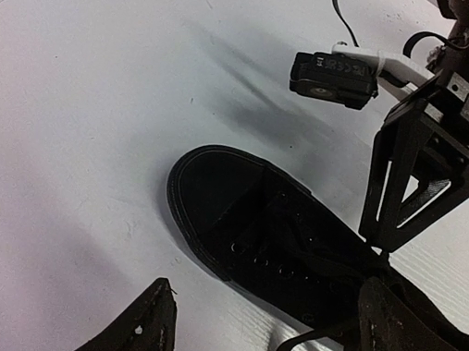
> How much lateral travel brings the tool tip in line with the shoe @ 251,222?
left 0.013 meters
> Could you estimate how far the shoe @ 251,222 is from the camera?
approx. 0.188 meters
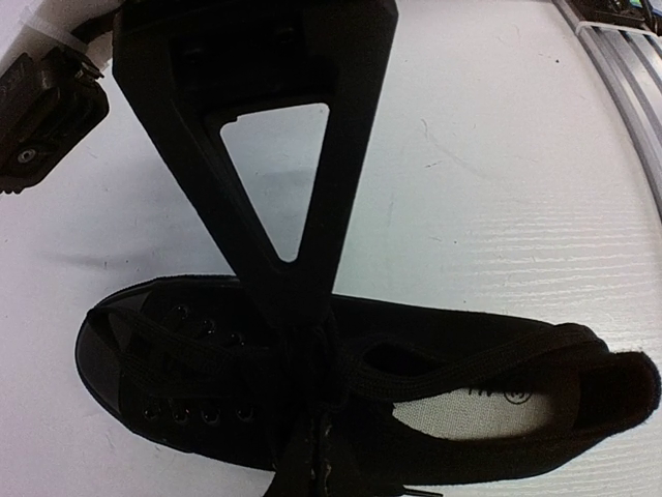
> How much lateral travel brings the tool tip in line with the shoe?
right 0.019 meters
> Could you estimate how far the shoe is from the camera?
approx. 0.102 meters
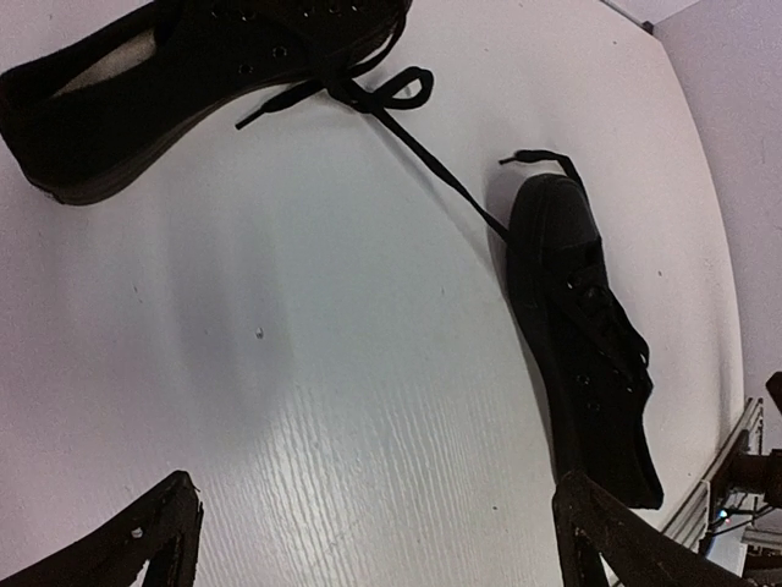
> How much lateral travel brings the tool tip in line with the black shoe @ 590,354?
right 0.134 meters
> Could you estimate how far the black shoe @ 590,354 is from the camera?
approx. 0.242 meters
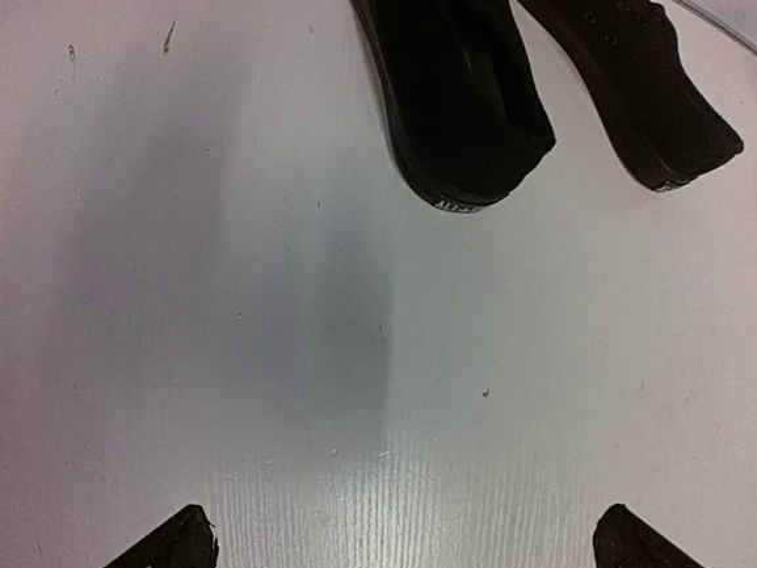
> How much lateral travel brings the tool tip in line with the black shoe @ 669,137?
right 0.167 meters
> Could you estimate how far the black shoe @ 669,137 is from the camera?
approx. 0.240 meters
